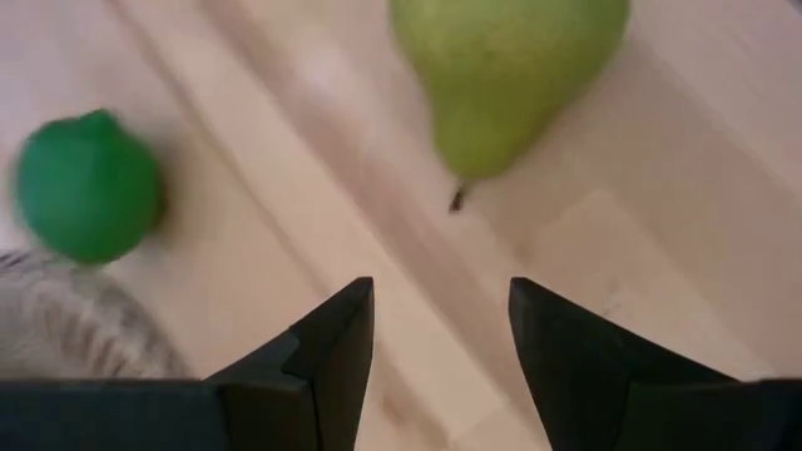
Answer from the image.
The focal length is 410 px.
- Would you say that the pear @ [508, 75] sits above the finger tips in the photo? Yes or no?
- yes
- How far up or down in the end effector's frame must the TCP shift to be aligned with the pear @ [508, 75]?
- up: 5.7cm
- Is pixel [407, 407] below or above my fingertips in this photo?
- below
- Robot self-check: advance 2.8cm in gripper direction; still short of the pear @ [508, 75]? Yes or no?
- yes
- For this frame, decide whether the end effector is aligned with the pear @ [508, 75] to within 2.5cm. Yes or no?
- no
